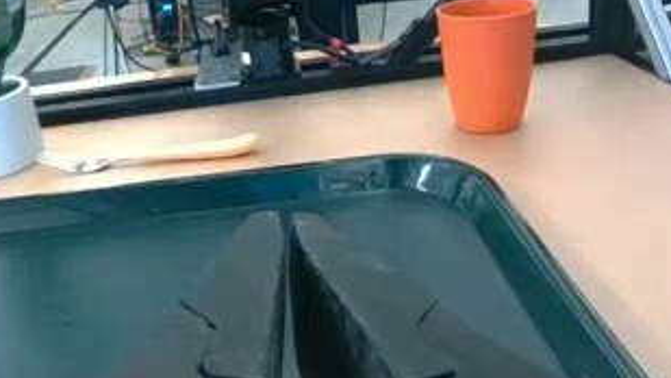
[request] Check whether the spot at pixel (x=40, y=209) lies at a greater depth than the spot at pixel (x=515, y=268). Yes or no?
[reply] Yes
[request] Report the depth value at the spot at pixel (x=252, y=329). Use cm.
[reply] 6.9 centimetres
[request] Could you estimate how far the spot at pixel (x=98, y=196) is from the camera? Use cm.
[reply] 48.9 centimetres
